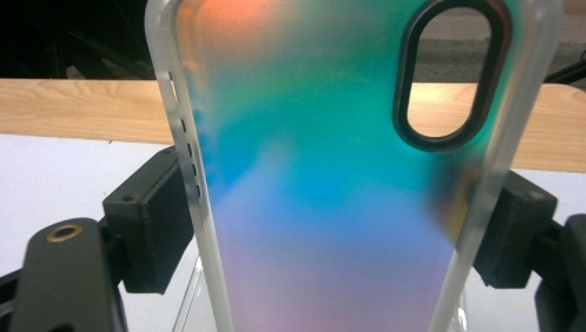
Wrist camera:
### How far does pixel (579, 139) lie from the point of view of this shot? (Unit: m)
Maybe 0.226 m.

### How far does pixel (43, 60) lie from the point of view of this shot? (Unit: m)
Maybe 1.176 m.

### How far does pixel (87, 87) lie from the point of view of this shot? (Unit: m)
Maybe 0.366 m.

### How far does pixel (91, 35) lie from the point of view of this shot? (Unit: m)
Maybe 1.215 m.

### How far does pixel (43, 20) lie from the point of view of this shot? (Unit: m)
Maybe 1.106 m.

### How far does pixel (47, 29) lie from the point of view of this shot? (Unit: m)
Maybe 1.129 m.

